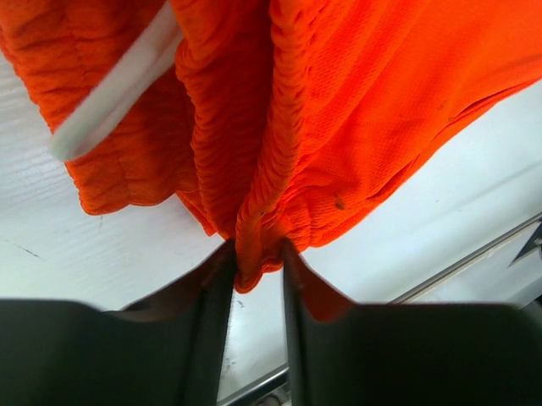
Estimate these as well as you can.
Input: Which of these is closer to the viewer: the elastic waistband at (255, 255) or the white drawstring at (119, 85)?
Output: The white drawstring.
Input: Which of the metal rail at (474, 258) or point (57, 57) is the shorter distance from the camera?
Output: Point (57, 57).
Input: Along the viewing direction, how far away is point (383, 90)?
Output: 16.8 cm.
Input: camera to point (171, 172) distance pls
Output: 13.3 cm.
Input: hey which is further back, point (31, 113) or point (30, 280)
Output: Point (30, 280).
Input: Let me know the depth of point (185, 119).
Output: 12.3 cm.
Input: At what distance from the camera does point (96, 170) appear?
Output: 11.6 cm.
